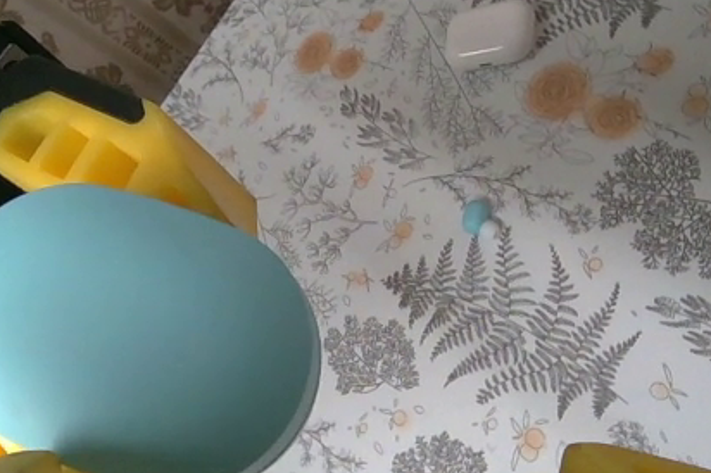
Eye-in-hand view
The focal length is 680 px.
How wide is the pale earbud @ 492,33 from the gripper's point of view? I need it in mm. Answer in JSON.
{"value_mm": 41}
Give me a length estimate for the pale earbud @ 492,33. I need it in mm. Answer in JSON.
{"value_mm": 60}
Which one is more distant from the lens: the teal earbud @ 477,216 or the charging case @ 126,335? Answer in JSON.
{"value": "teal earbud"}
